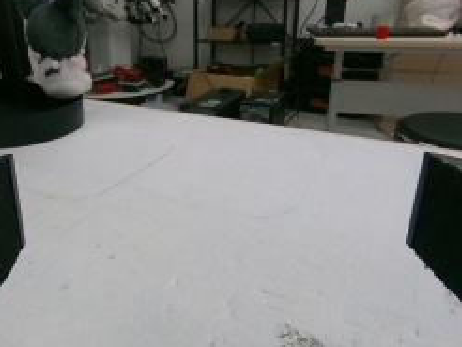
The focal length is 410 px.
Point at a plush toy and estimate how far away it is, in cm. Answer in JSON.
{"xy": [55, 29], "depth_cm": 44.3}
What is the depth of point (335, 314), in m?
0.183
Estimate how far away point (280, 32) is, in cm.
284.0
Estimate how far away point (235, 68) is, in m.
2.869
